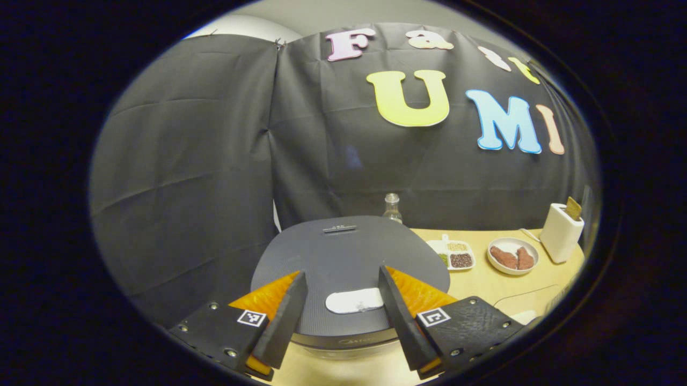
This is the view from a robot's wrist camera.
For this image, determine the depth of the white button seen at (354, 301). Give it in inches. 5.1 in
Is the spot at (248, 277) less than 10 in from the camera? No
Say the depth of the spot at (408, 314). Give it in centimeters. 7.5 cm
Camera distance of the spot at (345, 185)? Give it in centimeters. 75.6 cm
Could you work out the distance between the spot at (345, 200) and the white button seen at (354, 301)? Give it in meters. 0.659 m
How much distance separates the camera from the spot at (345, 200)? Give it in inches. 30.8 in
